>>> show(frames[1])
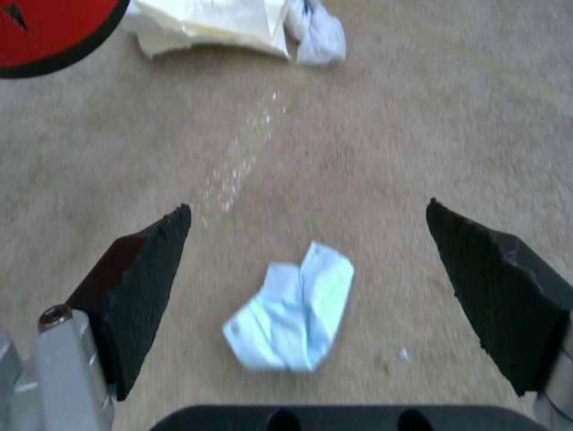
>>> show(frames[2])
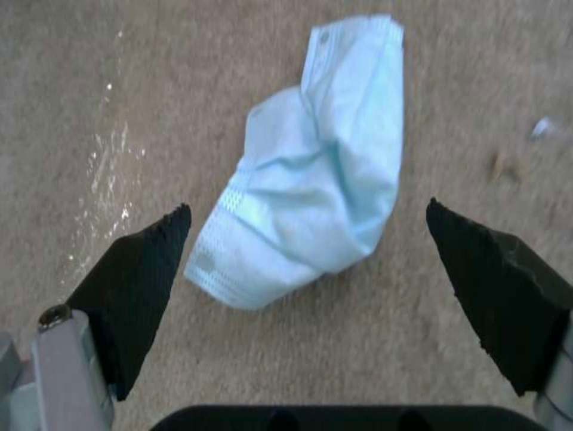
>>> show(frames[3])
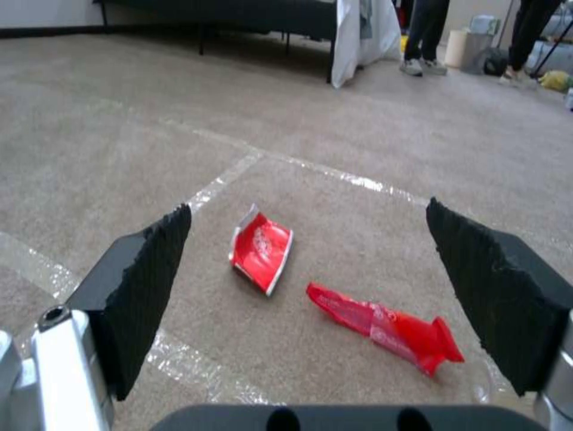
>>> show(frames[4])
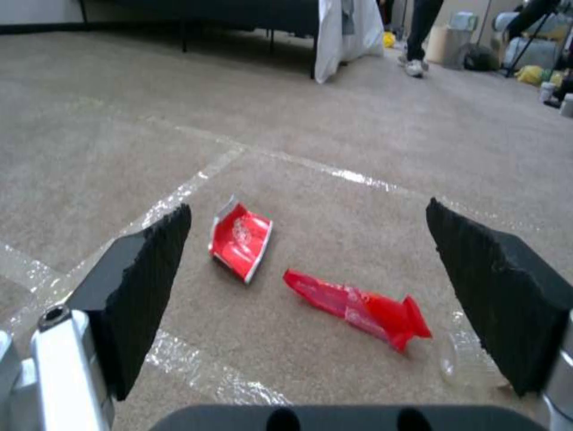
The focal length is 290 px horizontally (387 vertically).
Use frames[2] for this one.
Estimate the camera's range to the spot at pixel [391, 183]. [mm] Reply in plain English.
Around 120 mm.
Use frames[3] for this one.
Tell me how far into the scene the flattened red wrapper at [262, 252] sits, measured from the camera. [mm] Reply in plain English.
531 mm, roughly.
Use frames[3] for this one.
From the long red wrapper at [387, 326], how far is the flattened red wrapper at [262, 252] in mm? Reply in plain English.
Straight line: 230 mm.
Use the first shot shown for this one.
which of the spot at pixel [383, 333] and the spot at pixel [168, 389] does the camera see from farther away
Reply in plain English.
It's the spot at pixel [383, 333].
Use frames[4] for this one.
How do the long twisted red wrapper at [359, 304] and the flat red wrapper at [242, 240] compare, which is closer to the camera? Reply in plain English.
That's the long twisted red wrapper.
